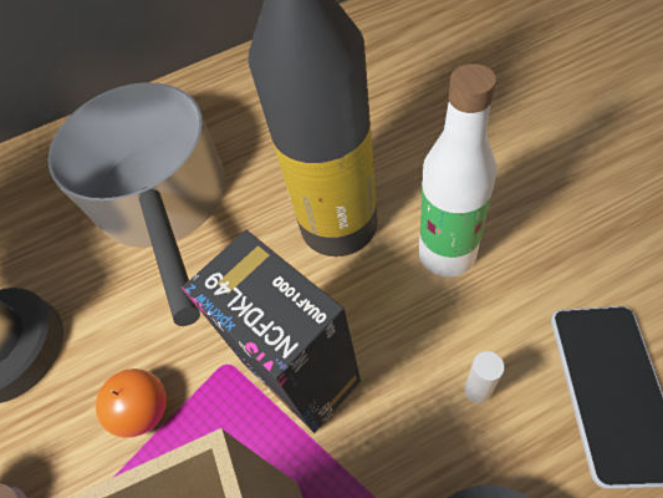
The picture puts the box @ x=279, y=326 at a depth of 34.0 centimeters.
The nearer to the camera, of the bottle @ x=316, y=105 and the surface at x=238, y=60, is the bottle @ x=316, y=105.
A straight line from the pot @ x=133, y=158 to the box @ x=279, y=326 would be 42.7 centimeters long.
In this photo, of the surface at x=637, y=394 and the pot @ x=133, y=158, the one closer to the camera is the surface at x=637, y=394.
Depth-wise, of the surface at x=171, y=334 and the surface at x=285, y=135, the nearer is the surface at x=285, y=135.
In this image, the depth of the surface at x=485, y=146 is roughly 39.2 centimeters.
